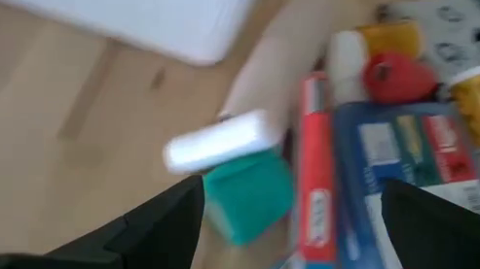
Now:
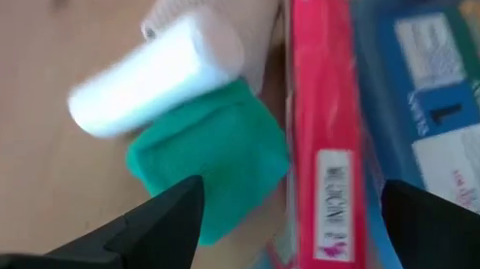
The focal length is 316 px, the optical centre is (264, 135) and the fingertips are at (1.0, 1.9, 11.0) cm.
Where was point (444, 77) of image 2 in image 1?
[387, 159]
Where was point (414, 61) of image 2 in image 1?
[370, 148]
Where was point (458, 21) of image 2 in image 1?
[397, 128]
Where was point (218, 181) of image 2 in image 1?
[253, 203]
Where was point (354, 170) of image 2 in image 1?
[332, 201]
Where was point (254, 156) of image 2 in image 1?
[275, 193]
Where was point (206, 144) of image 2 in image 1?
[250, 182]
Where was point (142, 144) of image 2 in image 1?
[211, 178]
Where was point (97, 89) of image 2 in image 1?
[191, 143]
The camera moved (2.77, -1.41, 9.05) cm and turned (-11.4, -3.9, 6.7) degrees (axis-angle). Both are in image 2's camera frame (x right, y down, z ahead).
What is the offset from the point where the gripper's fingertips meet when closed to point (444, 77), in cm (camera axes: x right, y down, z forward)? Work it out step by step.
Same point in image 1: (387, 159)
Lens distortion: small
With the camera's turn undone = (387, 159) rotated by (11.4, 3.9, -6.7) degrees = (412, 79)
Shift in x = 412 - 444 = -32 px
Pixels from centre = 412 - 264 = 148 px
Depth = (focal length * move right - pixels from centre * move ahead) / shift = (316 * 2.77 - 148 * 9.05) / (-32) = (875.32 - 1339.4) / (-32) = -464.08 / (-32) = 14.5 cm
Right of the camera = (x - centre x) * depth / focal length = (444 - 264) * 14.5 / 316 = 8.3 cm
Down from the camera = (y - centre y) * depth / focal length = (77 - 135) * 14.5 / 316 = -2.7 cm
Offset = (right, down, depth) - fingertips = (8.3, -2.7, 14.5) - (1.0, 1.9, 11.0) = (7.3, -4.6, 3.5) cm
Between the fingers? no
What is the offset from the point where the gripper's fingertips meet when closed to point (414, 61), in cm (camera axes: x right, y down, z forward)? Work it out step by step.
Same point in image 1: (370, 148)
Lens distortion: small, but the point shifts too little to triangulate reliably
Depth ~ 14.0 cm
Right of the camera = (x - centre x) * depth / focal length = (414 - 264) * 14.0 / 316 = 6.6 cm
Down from the camera = (y - centre y) * depth / focal length = (61 - 135) * 14.0 / 316 = -3.3 cm
Offset = (right, down, depth) - fingertips = (6.6, -3.3, 14.0) - (1.0, 1.9, 11.0) = (5.6, -5.2, 3.0) cm
Between the fingers? no
